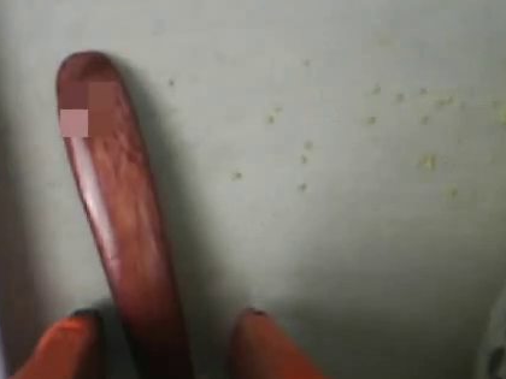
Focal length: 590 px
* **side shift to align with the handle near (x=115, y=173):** 1 centimetre left.
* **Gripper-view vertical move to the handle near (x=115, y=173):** Up.
